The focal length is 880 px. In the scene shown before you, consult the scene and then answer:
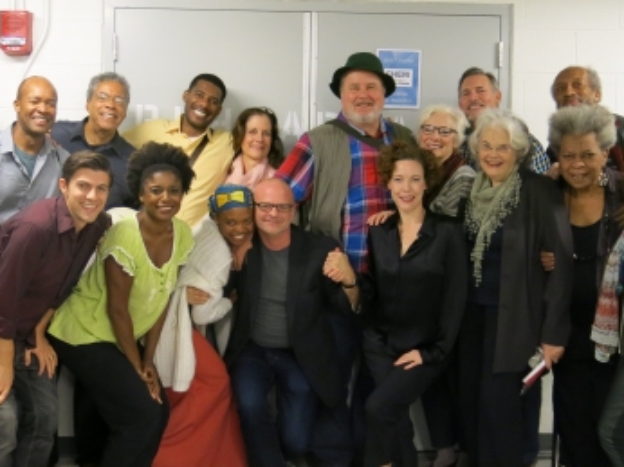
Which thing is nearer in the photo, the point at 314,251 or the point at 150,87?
the point at 314,251

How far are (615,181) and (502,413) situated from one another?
1035 mm

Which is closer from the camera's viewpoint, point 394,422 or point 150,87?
point 394,422

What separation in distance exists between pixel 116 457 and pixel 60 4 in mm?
2314

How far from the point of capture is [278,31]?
4454 mm

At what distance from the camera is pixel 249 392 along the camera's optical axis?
12.3 feet

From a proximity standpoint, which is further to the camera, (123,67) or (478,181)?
(123,67)

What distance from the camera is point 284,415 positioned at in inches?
153

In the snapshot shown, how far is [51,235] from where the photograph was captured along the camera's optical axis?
2916 mm

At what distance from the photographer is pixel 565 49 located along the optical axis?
4.63 meters

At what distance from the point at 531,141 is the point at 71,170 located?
1890mm

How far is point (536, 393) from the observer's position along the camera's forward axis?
3.89 meters

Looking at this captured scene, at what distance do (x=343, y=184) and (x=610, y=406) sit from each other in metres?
1.38

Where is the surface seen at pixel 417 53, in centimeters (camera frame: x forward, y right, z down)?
(455, 54, -93)

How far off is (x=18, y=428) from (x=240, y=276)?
1099 millimetres

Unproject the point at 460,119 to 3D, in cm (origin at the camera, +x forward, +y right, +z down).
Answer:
(396, 66, -51)

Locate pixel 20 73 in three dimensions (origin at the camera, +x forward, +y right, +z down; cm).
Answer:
(431, -147, -81)

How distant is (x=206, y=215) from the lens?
13.0 ft

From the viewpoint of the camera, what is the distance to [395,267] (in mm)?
3522

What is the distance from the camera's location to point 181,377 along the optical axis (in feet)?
11.8

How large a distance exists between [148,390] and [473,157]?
1722mm
